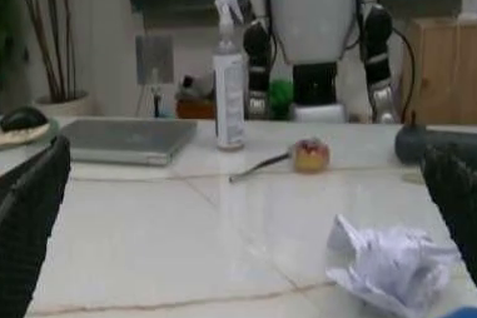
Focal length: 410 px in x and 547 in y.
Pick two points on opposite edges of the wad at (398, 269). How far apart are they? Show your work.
Actual span ≈ 13.4 cm
Opposite edges: (327, 242), (445, 287)
Span in the image = √((445 - 327)² + (287 - 242)²) = 126 px
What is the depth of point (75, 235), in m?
0.548
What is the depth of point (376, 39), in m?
0.928
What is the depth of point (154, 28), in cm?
263.7
